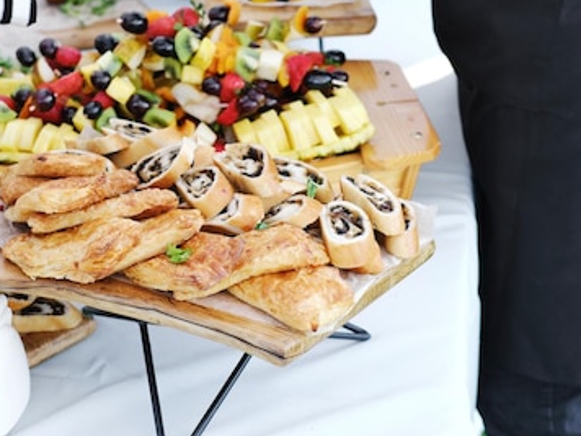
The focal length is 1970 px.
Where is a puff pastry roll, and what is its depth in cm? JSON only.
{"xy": [74, 250], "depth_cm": 181.2}
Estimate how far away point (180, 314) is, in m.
1.801
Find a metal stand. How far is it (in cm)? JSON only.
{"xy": [214, 404], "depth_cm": 184.8}
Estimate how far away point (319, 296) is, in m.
1.787
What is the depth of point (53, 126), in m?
2.251
